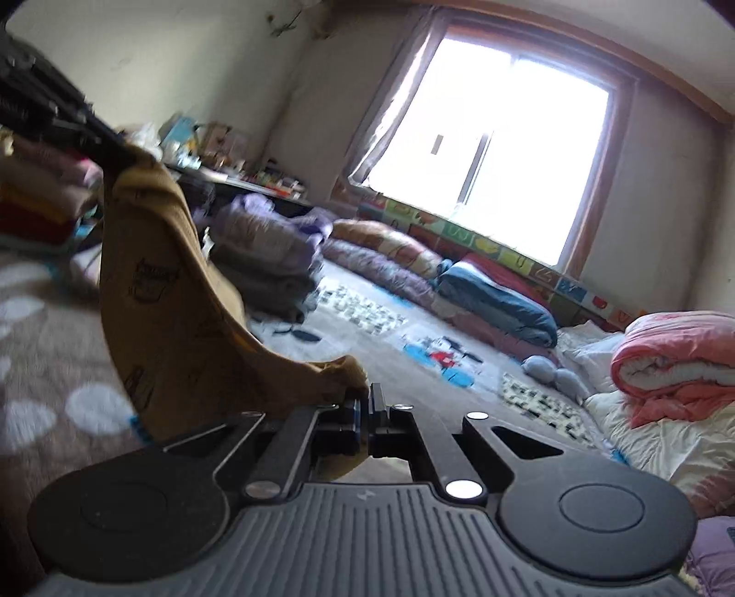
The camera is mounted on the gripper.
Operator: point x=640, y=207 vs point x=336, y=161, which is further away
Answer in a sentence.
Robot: Measured from the camera, the farther of point x=640, y=207 and point x=336, y=161 is point x=336, y=161.
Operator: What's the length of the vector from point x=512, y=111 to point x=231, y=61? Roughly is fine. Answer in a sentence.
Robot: The distance separating point x=512, y=111 and point x=231, y=61 is roughly 1.8 m.
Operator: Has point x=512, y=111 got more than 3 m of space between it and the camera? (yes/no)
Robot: No
